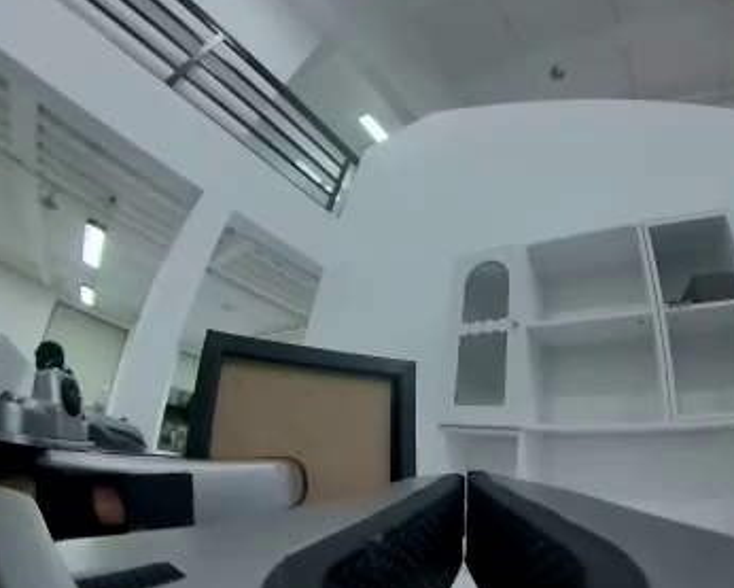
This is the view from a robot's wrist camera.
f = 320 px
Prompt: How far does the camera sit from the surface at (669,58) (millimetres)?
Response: 2304 mm

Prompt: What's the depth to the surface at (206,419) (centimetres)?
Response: 14.5 cm

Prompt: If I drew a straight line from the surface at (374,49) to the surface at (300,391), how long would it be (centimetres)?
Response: 468.9 cm

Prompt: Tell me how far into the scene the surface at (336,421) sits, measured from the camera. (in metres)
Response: 0.157 m

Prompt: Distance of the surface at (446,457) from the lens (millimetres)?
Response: 980 mm

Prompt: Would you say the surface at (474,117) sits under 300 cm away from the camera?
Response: Yes

